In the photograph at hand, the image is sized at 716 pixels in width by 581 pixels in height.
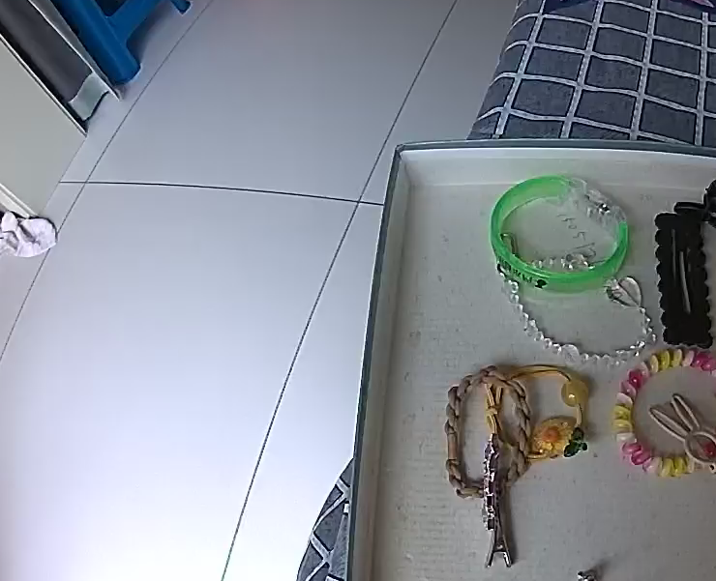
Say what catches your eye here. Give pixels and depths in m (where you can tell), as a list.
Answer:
- braided brown bracelet (499, 421)
- pastel coil bracelet (682, 412)
- clear bead bracelet (581, 333)
- shallow white tray (392, 381): 0.308 m
- black hair clip (684, 279): 0.285 m
- green bangle (561, 233)

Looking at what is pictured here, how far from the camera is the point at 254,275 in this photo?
1.08 metres

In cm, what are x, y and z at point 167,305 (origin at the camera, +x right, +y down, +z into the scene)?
(-36.3, 1.6, 110.5)

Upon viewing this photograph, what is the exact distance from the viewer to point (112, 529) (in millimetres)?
931

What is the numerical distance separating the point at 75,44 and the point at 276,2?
53.4 centimetres

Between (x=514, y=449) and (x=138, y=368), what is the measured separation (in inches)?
36.73

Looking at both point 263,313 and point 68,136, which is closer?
point 263,313

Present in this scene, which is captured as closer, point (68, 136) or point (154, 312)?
point (154, 312)

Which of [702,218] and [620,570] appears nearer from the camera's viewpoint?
[620,570]

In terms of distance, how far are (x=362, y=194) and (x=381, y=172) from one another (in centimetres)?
5.9

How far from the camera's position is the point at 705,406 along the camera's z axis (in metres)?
0.26

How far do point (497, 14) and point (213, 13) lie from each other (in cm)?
80.4

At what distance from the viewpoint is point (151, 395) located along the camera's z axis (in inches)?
40.37

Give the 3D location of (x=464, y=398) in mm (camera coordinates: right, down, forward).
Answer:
(53, 54, 292)

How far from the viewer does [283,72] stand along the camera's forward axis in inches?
52.34

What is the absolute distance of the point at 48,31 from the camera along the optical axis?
1.24m

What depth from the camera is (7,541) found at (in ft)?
3.23

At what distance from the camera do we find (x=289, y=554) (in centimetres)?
83.5
